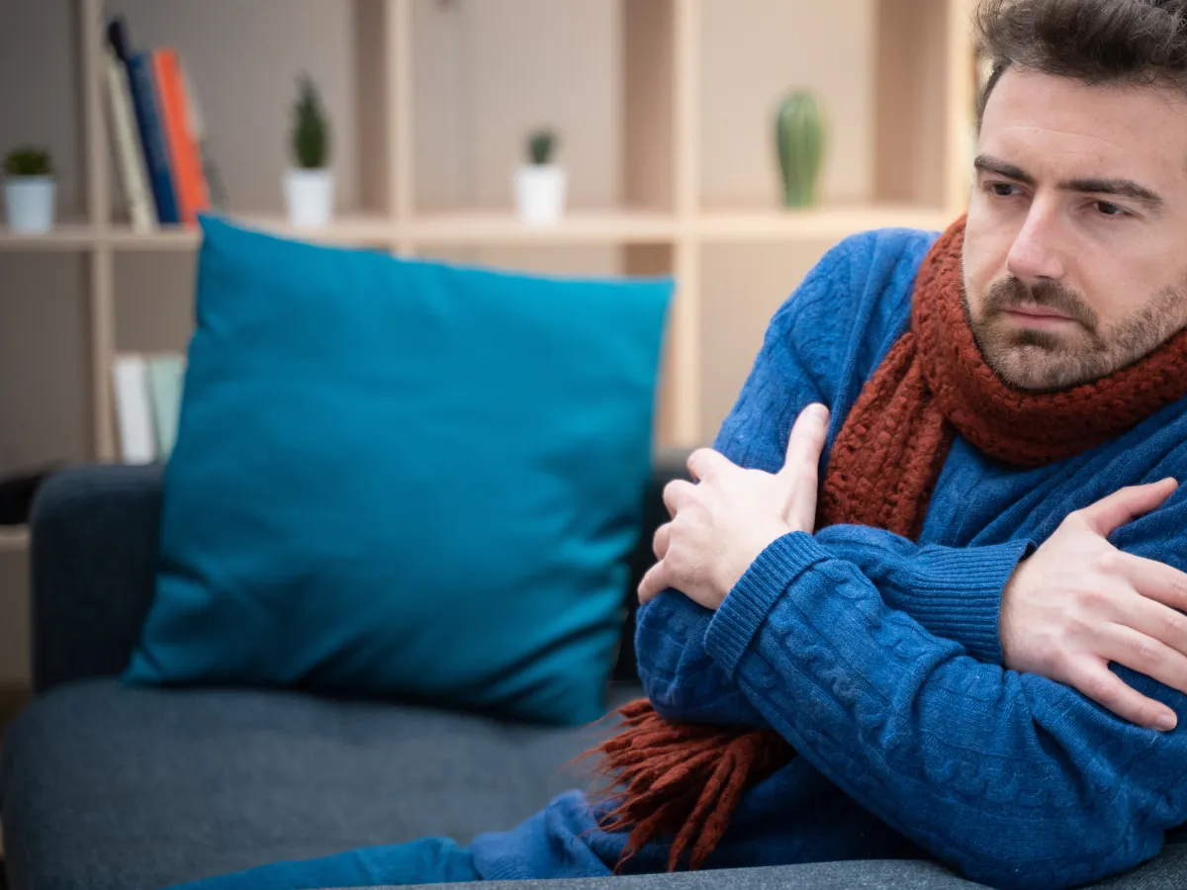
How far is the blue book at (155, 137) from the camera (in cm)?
263.5
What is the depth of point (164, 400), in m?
2.516
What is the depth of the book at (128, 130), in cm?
262.5
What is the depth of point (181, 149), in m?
2.660
